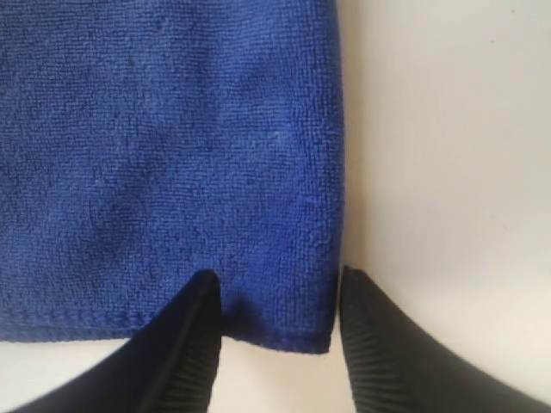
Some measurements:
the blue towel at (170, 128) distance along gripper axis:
1 inch.
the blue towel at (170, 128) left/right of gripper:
Left.
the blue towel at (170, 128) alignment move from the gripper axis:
Move 3.3 cm left and 4.4 cm up.
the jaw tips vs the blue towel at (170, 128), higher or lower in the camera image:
Lower.
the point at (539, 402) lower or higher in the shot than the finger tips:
Lower.
